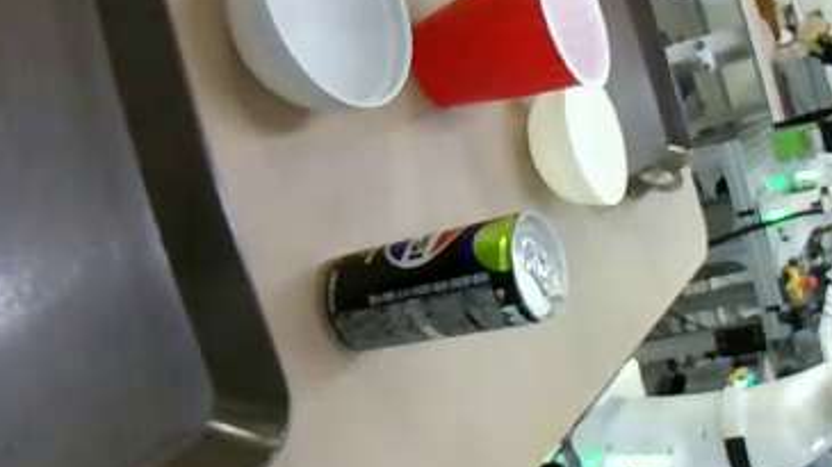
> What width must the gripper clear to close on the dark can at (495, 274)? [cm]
about 5.1 centimeters
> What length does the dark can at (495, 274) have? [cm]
about 12.7 centimeters
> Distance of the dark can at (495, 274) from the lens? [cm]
about 37.4 centimeters
